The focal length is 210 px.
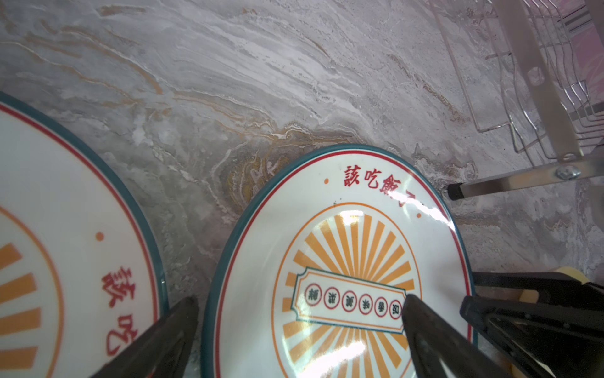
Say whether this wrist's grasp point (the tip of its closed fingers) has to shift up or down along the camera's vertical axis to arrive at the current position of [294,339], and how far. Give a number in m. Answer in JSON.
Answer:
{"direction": "down", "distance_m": 0.035}

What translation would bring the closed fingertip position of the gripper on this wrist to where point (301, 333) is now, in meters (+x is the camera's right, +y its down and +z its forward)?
(0.002, 0.033, 0.034)

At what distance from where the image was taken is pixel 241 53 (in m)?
0.150

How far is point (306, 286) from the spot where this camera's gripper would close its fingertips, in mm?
41

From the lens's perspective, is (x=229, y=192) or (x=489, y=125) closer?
(x=229, y=192)

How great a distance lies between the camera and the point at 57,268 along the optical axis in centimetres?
9.4

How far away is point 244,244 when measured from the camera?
4.61 inches

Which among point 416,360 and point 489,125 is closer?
point 416,360

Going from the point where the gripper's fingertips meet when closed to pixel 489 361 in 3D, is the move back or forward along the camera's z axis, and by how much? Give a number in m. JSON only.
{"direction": "back", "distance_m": 0.033}

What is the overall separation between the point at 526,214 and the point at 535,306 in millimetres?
205

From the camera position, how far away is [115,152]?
0.112 m

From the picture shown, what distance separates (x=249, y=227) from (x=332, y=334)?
0.085 meters

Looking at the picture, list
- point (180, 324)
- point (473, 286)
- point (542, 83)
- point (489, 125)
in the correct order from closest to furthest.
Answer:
point (180, 324)
point (542, 83)
point (473, 286)
point (489, 125)

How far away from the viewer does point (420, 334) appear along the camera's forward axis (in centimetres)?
8.3

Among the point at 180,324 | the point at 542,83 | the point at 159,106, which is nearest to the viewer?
the point at 180,324

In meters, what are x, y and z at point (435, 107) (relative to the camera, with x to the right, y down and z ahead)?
(0.150, -0.080, 0.234)

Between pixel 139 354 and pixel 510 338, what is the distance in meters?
0.207

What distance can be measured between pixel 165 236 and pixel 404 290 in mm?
168

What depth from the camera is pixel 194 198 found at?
0.123 metres

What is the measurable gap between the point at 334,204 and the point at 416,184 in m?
0.076

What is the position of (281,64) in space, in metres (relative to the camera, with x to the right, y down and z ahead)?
(-0.014, -0.086, 0.162)

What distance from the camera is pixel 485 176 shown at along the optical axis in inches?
9.86

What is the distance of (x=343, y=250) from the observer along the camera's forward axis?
0.149 meters

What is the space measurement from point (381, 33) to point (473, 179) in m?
0.181

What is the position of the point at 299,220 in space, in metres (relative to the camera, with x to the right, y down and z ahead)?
(0.000, 0.021, 0.137)

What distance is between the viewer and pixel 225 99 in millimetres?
140

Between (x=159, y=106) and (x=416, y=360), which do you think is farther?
(x=159, y=106)
